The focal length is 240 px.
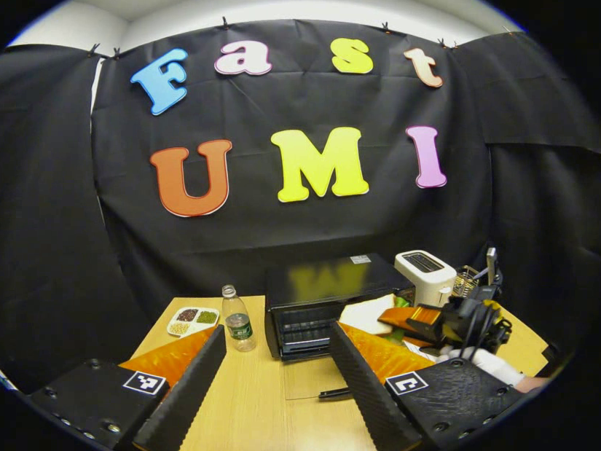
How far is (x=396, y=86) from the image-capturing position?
2.509 feet

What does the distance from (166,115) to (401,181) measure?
0.96 meters

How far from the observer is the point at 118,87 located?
57.1cm

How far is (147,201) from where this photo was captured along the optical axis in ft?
2.37

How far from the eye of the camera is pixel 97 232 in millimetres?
624

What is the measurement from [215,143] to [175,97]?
291 millimetres

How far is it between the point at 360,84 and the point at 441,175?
547 millimetres

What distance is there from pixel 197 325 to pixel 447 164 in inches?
45.80

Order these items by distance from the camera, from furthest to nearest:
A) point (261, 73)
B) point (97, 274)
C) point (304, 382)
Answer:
point (261, 73), point (97, 274), point (304, 382)

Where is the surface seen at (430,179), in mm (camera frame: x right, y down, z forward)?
(550, -218, 849)

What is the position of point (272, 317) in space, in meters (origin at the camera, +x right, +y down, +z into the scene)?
(-0.051, 0.203, 0.419)

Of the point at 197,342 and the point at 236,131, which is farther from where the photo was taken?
the point at 236,131

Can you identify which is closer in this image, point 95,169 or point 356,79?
point 95,169

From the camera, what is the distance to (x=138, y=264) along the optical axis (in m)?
0.76

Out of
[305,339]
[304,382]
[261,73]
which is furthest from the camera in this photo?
[261,73]

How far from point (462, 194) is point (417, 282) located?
629mm

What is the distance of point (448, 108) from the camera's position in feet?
2.53

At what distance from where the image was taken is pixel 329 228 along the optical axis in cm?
83.4

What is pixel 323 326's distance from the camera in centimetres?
53.5

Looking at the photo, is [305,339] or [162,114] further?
[162,114]

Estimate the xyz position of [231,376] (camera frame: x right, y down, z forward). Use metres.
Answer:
(-0.148, 0.388, 0.404)

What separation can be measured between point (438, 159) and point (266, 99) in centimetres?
74.7

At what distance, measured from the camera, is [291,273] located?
0.56 metres
